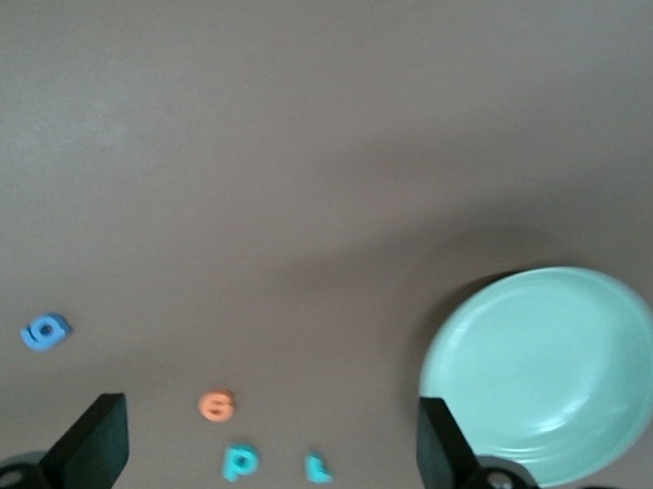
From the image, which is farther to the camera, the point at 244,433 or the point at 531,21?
the point at 244,433

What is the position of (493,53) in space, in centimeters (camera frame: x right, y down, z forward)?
(12.5, -14.4, 37.1)

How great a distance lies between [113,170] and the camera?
37.3 cm

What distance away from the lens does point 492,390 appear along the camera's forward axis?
43.4cm

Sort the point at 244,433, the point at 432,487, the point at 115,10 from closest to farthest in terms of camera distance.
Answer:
the point at 432,487
the point at 115,10
the point at 244,433

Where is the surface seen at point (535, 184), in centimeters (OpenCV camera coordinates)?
(16.5, -4.8, 39.8)

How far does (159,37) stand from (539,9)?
11.04 inches

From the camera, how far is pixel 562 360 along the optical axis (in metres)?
0.43

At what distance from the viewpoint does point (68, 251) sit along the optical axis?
1.267ft

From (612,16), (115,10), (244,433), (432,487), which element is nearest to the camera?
(432,487)

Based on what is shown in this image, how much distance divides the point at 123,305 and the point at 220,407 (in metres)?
0.12

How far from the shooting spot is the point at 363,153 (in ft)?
1.26

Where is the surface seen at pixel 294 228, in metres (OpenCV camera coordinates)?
(-0.026, -0.013, 0.394)

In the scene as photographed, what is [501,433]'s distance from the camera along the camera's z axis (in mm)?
443

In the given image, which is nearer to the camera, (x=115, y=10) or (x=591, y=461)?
(x=115, y=10)

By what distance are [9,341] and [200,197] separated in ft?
0.66

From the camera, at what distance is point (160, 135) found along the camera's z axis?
0.37m

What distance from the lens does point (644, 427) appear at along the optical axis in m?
0.46

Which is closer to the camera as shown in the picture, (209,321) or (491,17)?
(491,17)

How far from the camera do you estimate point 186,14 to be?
0.35 meters

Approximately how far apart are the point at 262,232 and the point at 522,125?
0.716ft

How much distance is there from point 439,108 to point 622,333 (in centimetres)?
24.4

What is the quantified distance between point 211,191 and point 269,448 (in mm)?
231
